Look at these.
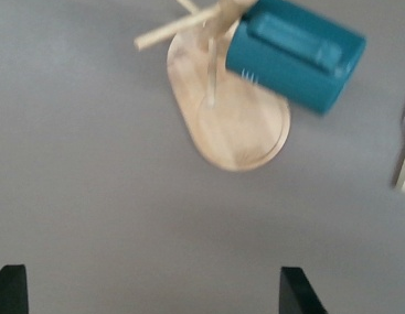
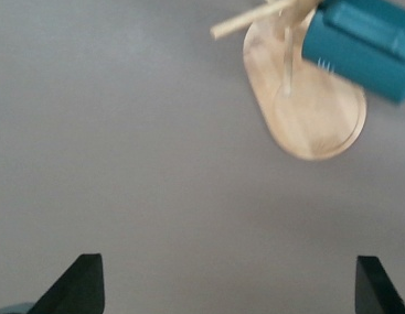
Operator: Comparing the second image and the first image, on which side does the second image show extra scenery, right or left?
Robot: left
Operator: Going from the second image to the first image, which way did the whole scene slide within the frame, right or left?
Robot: left
